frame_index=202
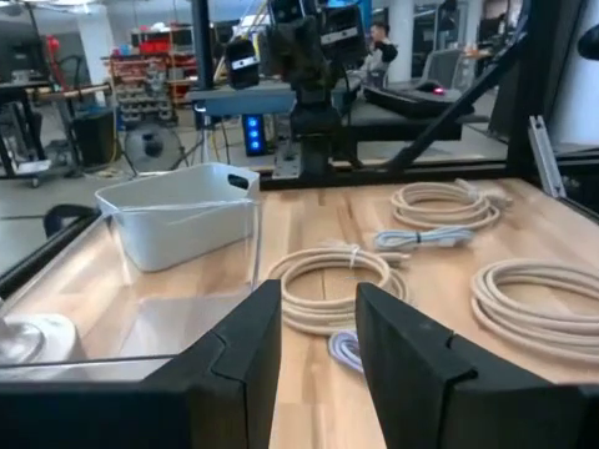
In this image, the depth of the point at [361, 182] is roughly 30.5 inches.
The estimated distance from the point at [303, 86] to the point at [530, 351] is 19.3 inches.
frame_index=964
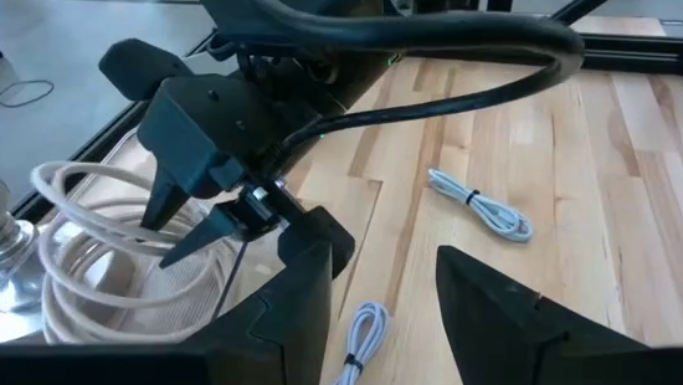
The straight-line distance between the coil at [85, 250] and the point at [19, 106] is 110.8 inches.
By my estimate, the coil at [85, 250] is 14.0 inches from the camera.
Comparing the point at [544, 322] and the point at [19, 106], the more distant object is the point at [19, 106].
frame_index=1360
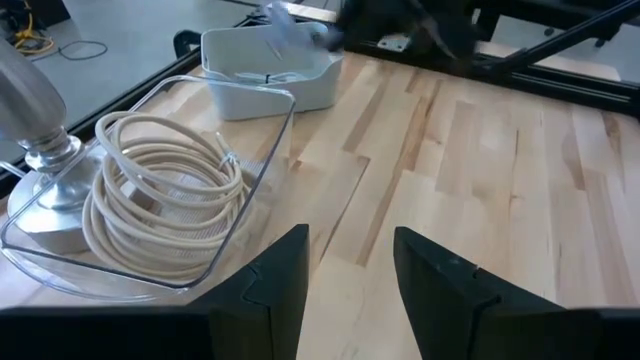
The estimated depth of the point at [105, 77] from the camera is 90.0 inches.
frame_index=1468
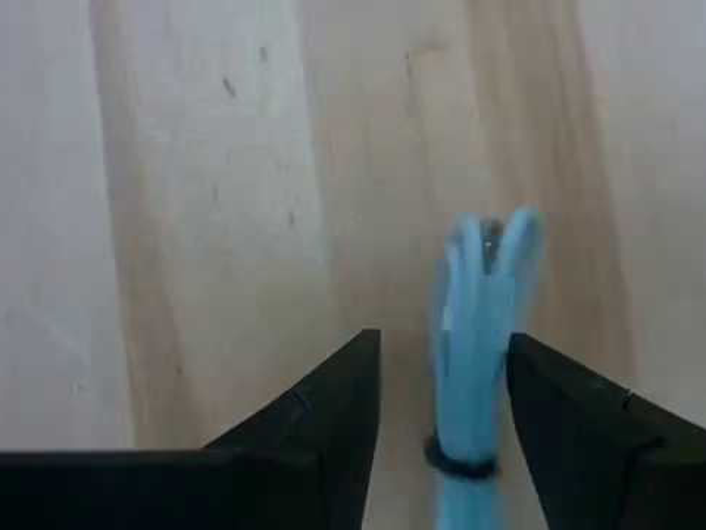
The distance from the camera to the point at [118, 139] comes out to 6.0 inches.
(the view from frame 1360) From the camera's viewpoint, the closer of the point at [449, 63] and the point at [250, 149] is the point at [250, 149].
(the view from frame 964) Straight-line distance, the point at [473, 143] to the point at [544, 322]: 18.3 inches.
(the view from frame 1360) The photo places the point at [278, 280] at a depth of 2.7 inches.
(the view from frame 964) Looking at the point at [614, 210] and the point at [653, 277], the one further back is the point at [614, 210].
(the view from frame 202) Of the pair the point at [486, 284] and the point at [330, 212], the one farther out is the point at [330, 212].
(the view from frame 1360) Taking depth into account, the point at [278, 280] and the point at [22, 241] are 15.9 inches apart.
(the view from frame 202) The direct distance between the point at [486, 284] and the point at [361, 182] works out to 15.4 inches.
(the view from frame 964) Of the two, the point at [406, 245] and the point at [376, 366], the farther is the point at [406, 245].
